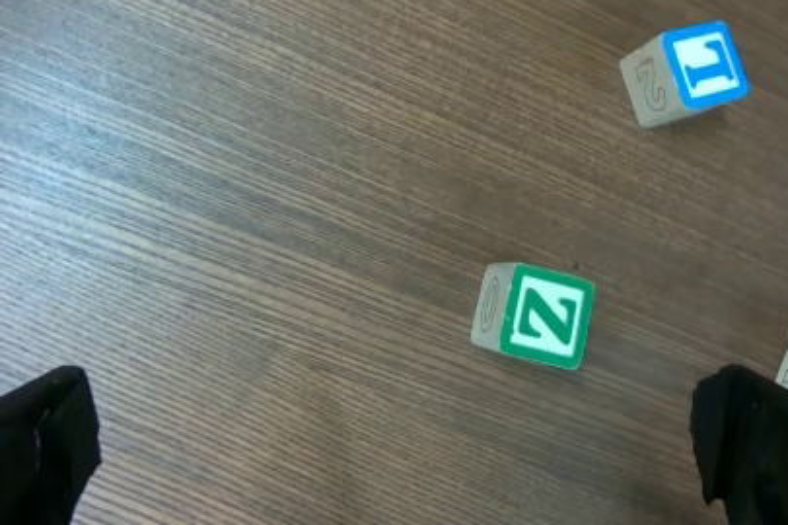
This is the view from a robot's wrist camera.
To get the green-topped cube at x=532, y=317 to the horizontal middle of the wrist-camera image, which way does it need to be moved sideways?
Left

Is the green-topped cube at x=532, y=317 less than 2 cm wide from edge to edge?
No

